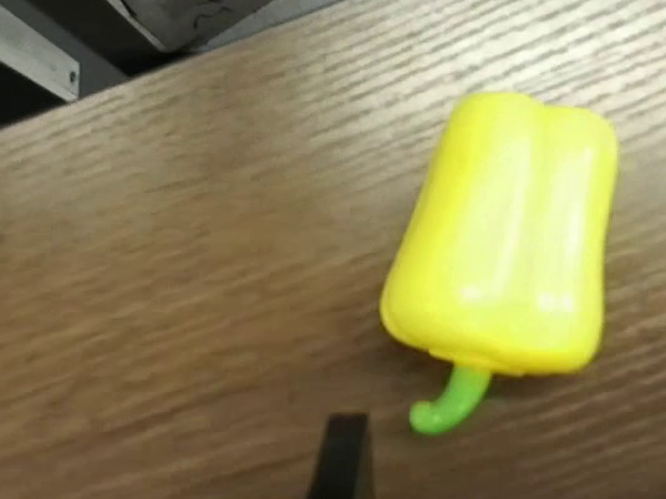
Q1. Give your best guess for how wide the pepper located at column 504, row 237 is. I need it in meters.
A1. Looks like 0.046 meters.

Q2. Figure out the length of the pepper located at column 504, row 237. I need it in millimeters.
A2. Somewhere around 69 millimeters.

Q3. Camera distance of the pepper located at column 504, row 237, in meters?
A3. 0.194 meters, roughly.

